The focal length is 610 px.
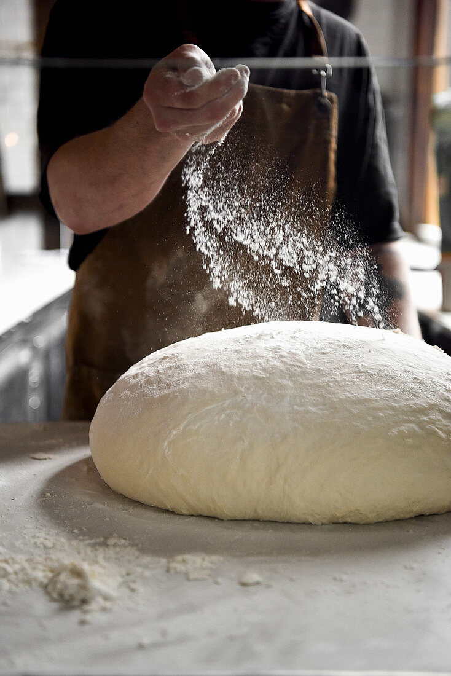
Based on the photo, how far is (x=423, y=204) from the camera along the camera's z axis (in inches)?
44.1

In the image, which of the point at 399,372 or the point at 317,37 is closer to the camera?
the point at 399,372

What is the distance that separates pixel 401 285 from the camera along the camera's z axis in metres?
1.06

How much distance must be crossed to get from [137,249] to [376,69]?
516 mm

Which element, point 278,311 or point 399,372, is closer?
point 399,372

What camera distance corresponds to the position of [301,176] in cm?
100

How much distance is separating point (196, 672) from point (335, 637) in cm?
12

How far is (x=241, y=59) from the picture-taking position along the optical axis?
0.99 m

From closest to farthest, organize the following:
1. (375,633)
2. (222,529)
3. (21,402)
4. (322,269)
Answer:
(375,633) < (222,529) < (322,269) < (21,402)

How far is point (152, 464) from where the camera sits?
0.77 m

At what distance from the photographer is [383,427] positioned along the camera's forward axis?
2.38 feet

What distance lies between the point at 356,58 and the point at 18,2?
0.58m

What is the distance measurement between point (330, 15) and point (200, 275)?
1.61 ft

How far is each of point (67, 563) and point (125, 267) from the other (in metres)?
0.59

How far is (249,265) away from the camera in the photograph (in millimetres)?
1004

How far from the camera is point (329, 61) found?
103 cm

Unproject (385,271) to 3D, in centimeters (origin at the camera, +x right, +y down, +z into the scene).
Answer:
(27, -11, 104)

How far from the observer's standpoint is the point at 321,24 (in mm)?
1023

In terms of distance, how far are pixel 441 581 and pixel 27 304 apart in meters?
1.09

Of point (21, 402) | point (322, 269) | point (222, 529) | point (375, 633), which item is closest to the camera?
point (375, 633)

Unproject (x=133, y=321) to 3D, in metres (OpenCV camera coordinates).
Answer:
(-0.17, -0.03, 1.11)

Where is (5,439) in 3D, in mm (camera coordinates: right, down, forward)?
(-382, 175, 1055)

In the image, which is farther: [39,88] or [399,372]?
[39,88]
